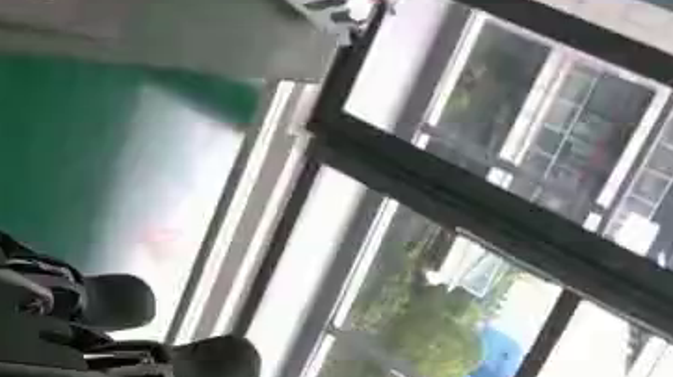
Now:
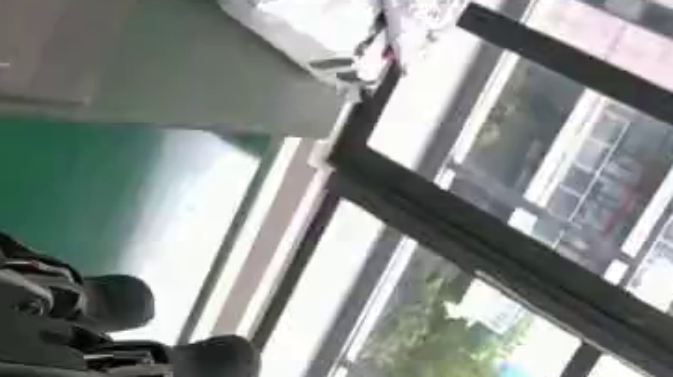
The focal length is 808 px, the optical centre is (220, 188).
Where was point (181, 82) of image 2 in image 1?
[191, 24]
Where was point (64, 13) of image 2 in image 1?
out of view
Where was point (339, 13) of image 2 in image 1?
out of view
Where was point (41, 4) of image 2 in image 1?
out of view
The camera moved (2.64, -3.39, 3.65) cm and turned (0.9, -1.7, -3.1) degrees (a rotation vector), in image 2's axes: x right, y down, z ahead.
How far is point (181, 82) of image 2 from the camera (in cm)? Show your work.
Match in image 1: (191, 24)
Lens distortion: small
Corrected for the turn = (191, 24) rotated by (-0.9, 1.7, 3.1) degrees = (224, 37)
Disparity in y = 37 - 82 = -45 px
Pixels from centre = 37 - 188 = -151 px
Depth = (focal length * move down - pixels from centre * move ahead) / disparity = (808 * (-3.39) - (-151) * 3.65) / (-45) = (-2739.12 - (-551.15)) / (-45) = -2187.97 / (-45) = 48.6 cm
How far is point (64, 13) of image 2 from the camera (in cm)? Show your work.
Match in image 1: out of view, so can't triangulate
Depth: about 34.6 cm
